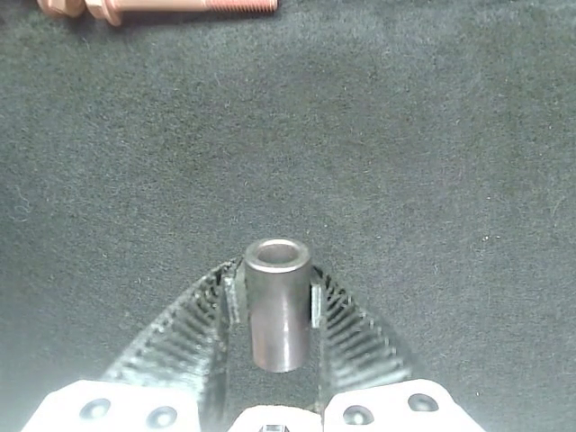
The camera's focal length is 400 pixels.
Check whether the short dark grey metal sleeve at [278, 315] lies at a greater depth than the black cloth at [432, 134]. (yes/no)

no

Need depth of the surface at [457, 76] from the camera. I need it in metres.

Roughly 0.177 metres from the viewpoint.

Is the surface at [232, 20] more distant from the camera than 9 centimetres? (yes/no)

yes

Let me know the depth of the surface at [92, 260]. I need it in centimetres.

The depth is 20.8 centimetres.

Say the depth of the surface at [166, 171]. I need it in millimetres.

It's 193 millimetres away.

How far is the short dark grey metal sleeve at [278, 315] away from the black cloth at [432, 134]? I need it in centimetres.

~11.3 centimetres

